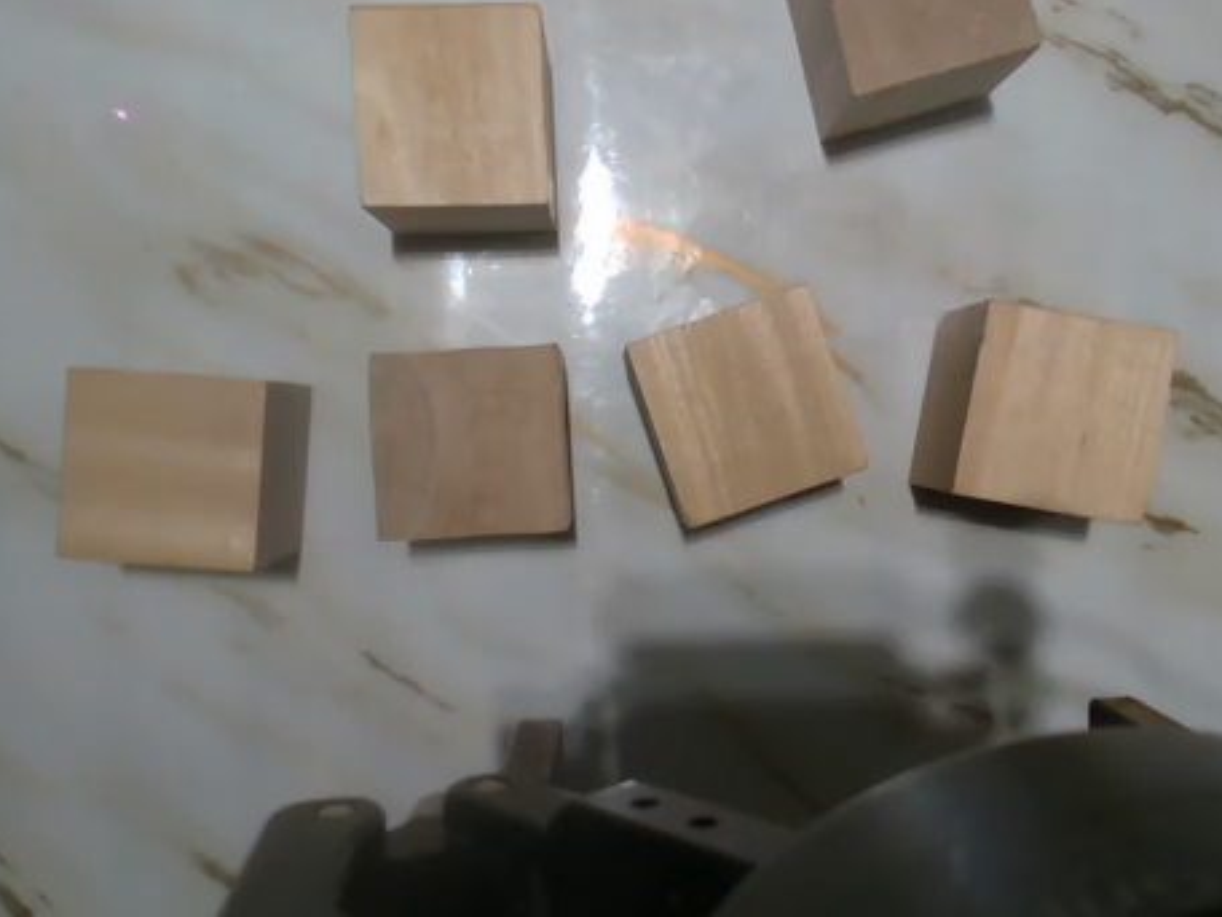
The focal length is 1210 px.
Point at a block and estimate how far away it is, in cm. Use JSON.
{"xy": [1046, 395], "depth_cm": 36.5}
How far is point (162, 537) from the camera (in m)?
0.370
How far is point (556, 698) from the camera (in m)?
0.428
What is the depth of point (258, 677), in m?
0.429
